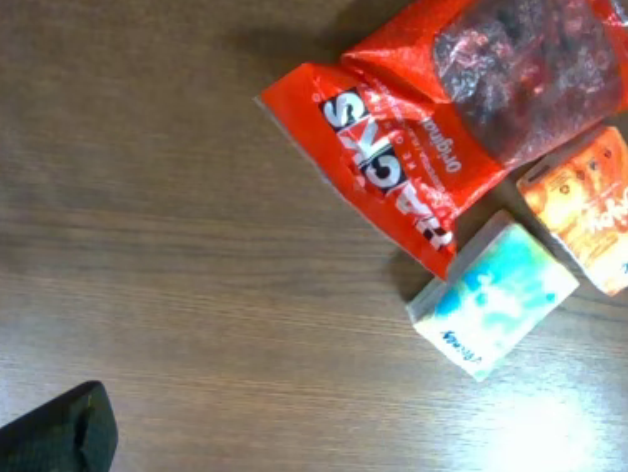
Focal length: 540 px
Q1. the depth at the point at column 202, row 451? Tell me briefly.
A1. About 0.325 meters from the camera.

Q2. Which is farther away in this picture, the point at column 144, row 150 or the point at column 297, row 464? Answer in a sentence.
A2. The point at column 297, row 464 is more distant.

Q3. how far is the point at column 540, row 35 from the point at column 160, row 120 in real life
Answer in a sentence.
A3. I'd say 0.177 meters.

